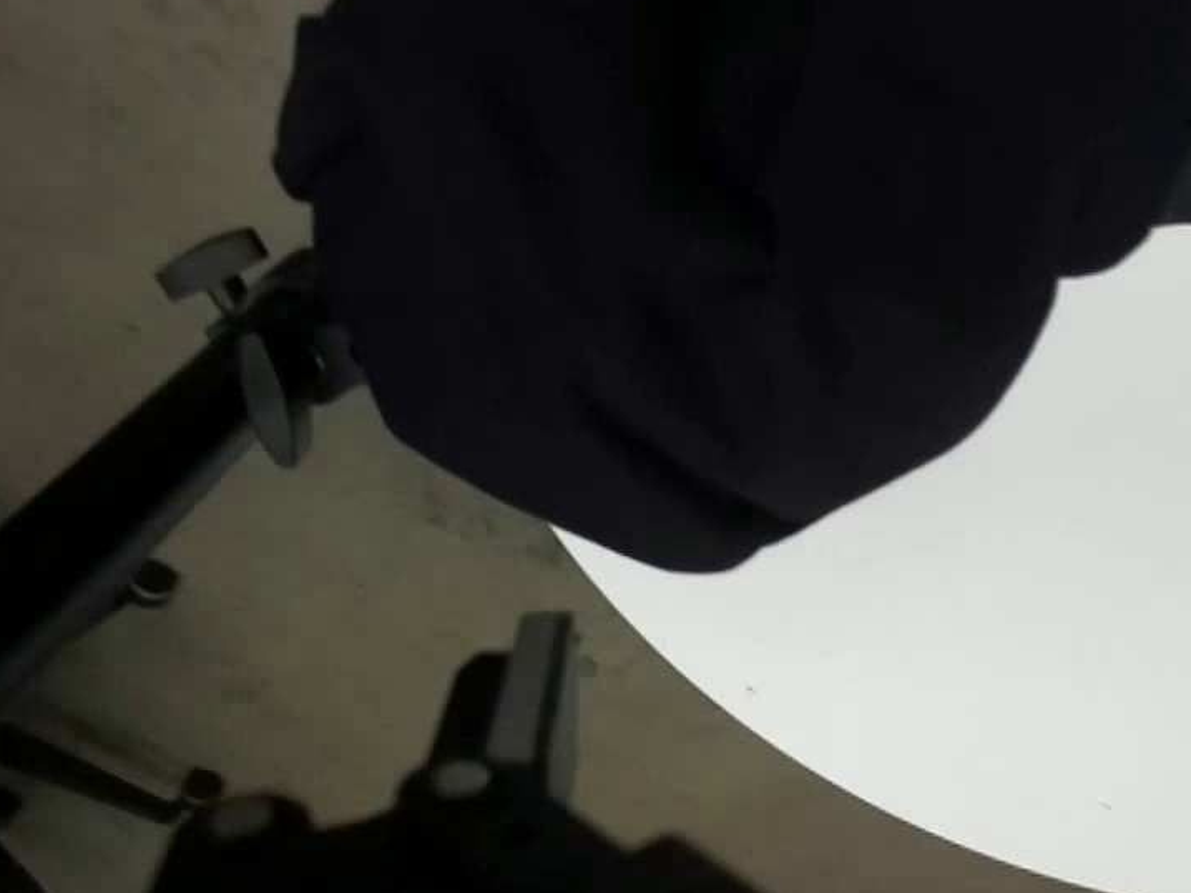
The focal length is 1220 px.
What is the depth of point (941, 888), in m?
1.708
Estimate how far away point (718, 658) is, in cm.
66.3
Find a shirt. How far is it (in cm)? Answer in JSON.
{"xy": [706, 236], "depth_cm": 25.0}
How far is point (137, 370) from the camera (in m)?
1.609
